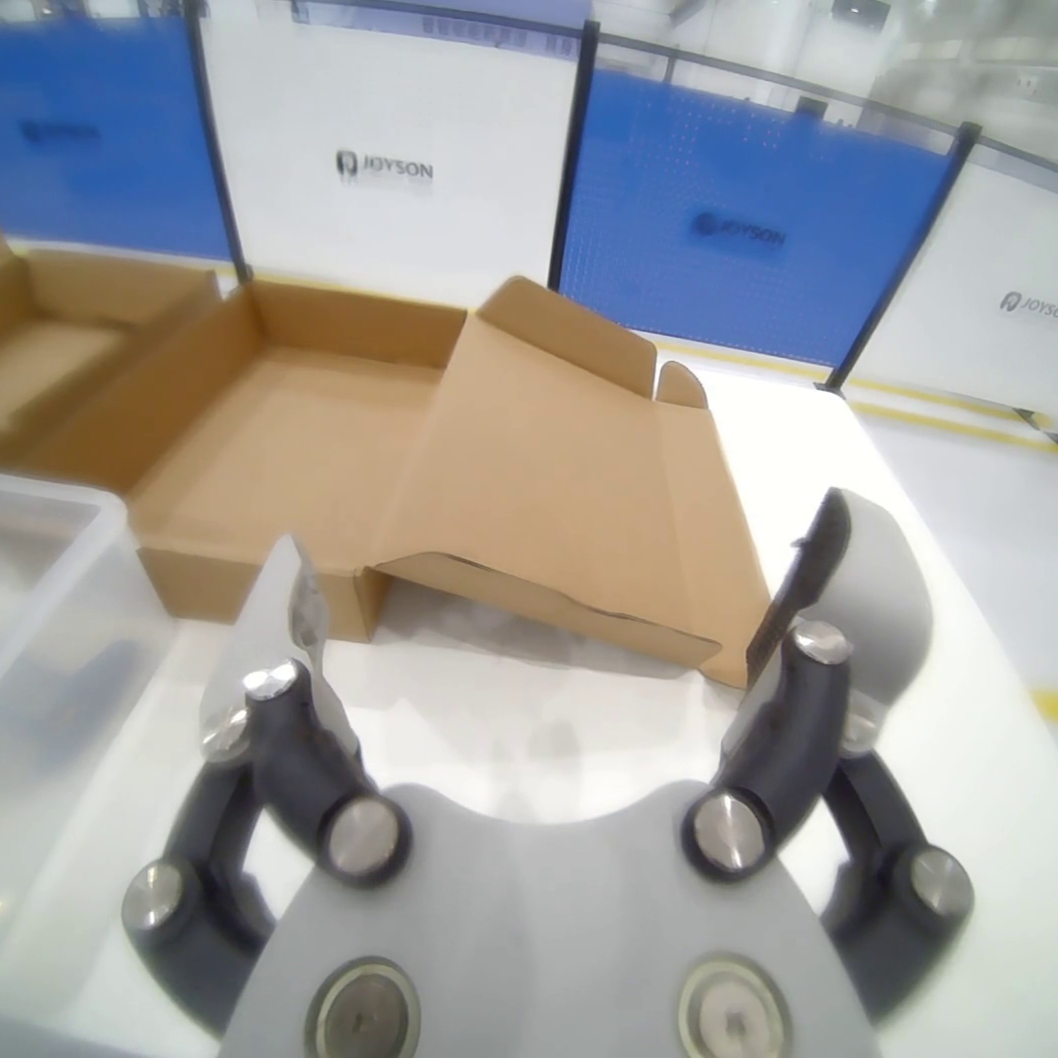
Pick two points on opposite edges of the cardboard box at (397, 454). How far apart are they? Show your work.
Real span ~ 48.9 cm
Edges: (74, 415), (735, 495)
Span in the image = sqrt((735 - 74)**2 + (495 - 415)**2) = 666 px
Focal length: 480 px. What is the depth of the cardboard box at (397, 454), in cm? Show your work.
Distance = focal length * real span / span in the image = 480 * 48.9 / 666 = 35.2 cm
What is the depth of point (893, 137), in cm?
178.9
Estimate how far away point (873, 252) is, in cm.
209.5
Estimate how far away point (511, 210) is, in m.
2.06
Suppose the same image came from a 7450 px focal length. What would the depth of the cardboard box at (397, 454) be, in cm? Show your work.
Distance = focal length * real span / span in the image = 7450 * 48.9 / 666 = 547.0 cm
